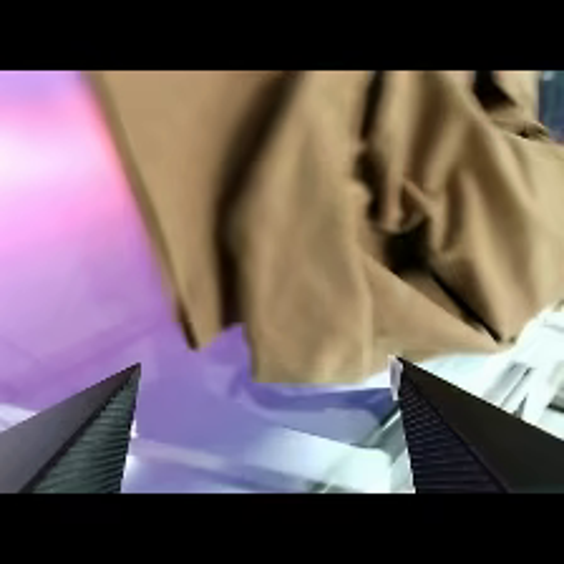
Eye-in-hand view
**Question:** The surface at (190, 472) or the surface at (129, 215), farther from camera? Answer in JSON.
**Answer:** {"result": "surface at (190, 472)"}

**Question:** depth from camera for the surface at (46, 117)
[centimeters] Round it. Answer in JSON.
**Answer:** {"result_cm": 23}

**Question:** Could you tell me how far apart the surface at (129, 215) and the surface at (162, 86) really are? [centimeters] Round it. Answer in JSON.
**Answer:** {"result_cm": 6}

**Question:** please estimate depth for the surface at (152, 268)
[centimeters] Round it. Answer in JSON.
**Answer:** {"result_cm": 29}

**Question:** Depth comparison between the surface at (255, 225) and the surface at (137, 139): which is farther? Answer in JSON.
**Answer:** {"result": "surface at (255, 225)"}

